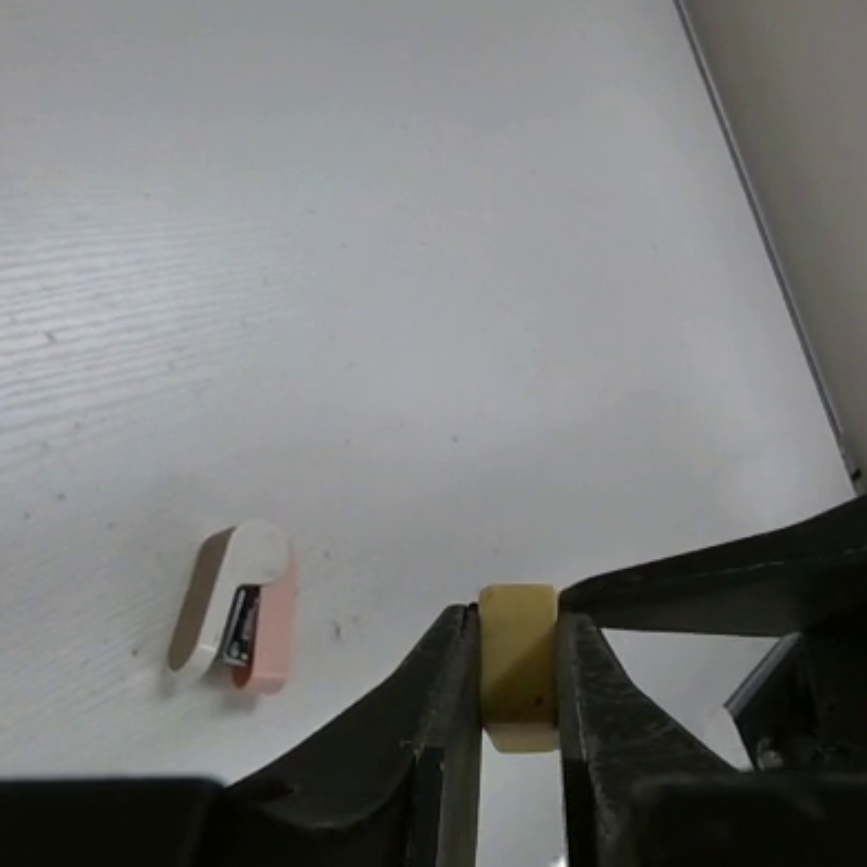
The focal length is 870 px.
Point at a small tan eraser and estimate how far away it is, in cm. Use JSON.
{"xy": [516, 613], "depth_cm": 13.5}
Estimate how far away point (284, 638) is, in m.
0.346
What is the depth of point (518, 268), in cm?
52.4
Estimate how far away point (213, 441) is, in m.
0.362
